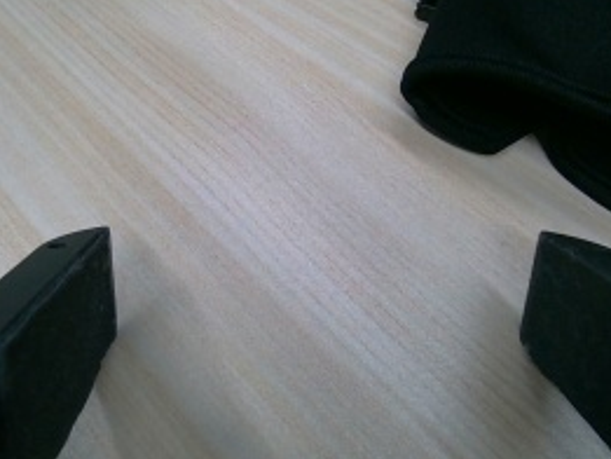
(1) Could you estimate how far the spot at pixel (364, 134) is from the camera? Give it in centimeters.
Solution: 12.7 cm
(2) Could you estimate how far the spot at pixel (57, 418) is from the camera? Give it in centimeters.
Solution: 6.7 cm
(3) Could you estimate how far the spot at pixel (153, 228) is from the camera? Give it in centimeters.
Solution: 11.1 cm
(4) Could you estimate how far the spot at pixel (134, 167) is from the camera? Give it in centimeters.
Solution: 11.8 cm
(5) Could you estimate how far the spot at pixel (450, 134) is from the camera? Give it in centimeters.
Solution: 12.6 cm
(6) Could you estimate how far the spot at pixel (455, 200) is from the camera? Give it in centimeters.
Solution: 12.0 cm
